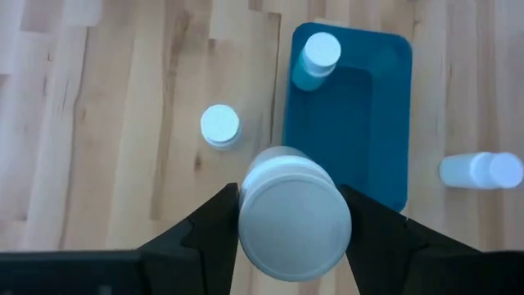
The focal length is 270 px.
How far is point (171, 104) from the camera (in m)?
0.316
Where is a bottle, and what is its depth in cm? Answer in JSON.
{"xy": [319, 56], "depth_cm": 25.8}
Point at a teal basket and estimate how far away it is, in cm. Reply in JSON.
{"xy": [346, 119], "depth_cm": 32.4}
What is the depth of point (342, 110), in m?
0.325
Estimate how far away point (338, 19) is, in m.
0.342
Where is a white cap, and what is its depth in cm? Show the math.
Pixel: (219, 120)
Edge pixels: (206, 140), (234, 112)
Apparent size = √((234 - 206)² + (140 - 112)²) = 40 px
Real size ≈ 3.8 cm
Distance = focal length · real size / apparent size = 270 · 3.8 / 40 = 25.6 cm
